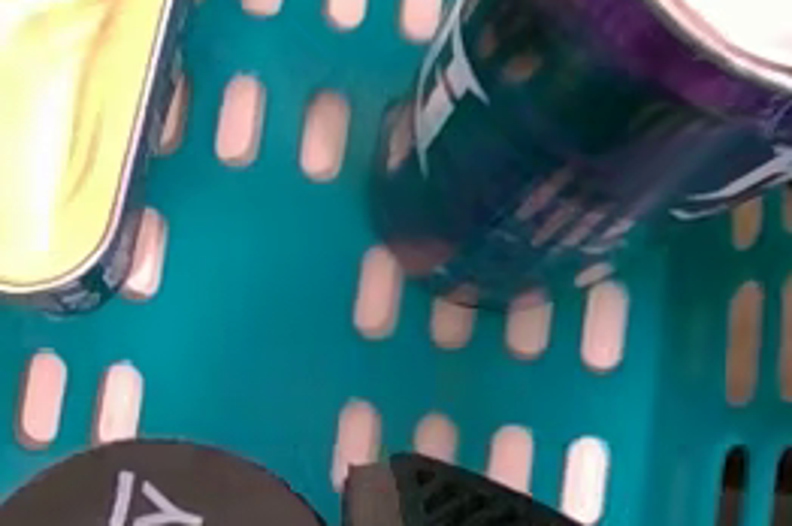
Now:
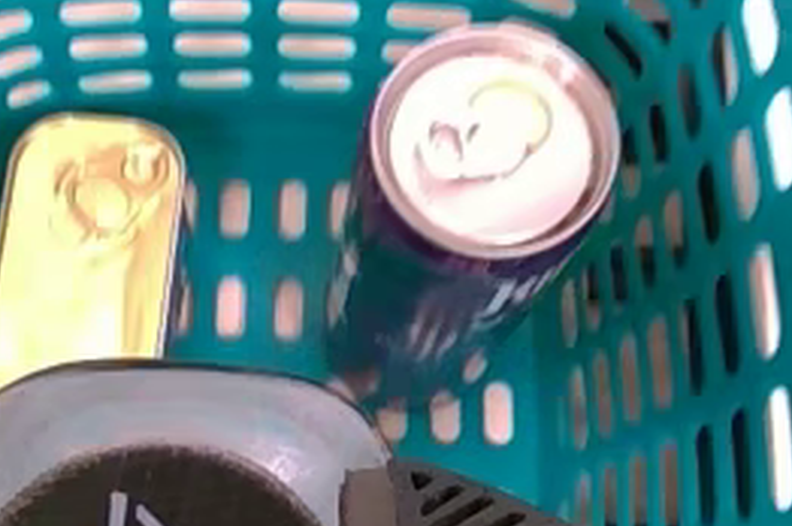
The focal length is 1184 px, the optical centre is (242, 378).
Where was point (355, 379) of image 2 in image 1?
[413, 252]
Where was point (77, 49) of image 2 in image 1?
out of view
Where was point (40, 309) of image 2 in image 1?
out of view
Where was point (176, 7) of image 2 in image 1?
out of view
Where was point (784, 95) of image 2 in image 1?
out of view
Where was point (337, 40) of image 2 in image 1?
out of view
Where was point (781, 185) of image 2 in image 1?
out of view
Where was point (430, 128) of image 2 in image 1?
out of view
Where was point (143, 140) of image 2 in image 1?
out of view
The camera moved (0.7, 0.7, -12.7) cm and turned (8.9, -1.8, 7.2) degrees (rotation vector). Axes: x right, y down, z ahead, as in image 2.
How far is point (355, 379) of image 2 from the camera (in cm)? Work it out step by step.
In image 1: (413, 252)
Lens distortion: small
Without the rotation = (413, 252) rotated by (-8.9, 1.8, -7.2) degrees = (444, 413)
Disparity in x = 444 - 355 = 89 px
Pixels from centre = 444 - 242 = 202 px
Depth = (focal length * move right - pixels from centre * move ahead) / disparity = (1184 * 0.7 - 202 * (-12.7)) / 89 = (828.8 - (-2565.4)) / 89 = 3394.2 / 89 = 38.1 cm
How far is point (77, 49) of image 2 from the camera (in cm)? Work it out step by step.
In image 1: out of view, so can't triangulate
Depth ≈ 39.1 cm
